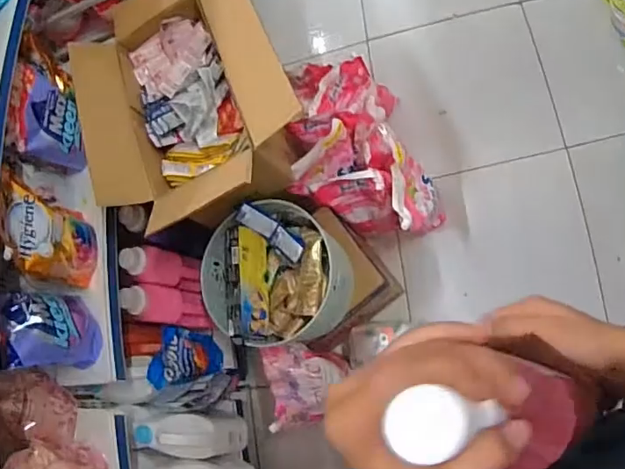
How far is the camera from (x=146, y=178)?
1084 mm

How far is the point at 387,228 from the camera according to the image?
1391 millimetres

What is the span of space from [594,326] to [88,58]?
3.826ft

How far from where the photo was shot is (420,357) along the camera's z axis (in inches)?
7.78

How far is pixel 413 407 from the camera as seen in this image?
7.80 inches

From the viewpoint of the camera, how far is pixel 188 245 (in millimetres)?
1258

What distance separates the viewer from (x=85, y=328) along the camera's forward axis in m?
1.10

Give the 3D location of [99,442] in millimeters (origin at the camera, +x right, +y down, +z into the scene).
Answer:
(-479, 460, 1075)

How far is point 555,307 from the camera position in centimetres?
36.6

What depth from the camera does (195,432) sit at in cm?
122.2

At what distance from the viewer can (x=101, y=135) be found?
1.07 m

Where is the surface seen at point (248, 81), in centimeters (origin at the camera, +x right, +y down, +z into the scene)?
(-12.9, -29.3, 102.6)

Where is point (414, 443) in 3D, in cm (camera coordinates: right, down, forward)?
(3.7, 8.1, 19.7)
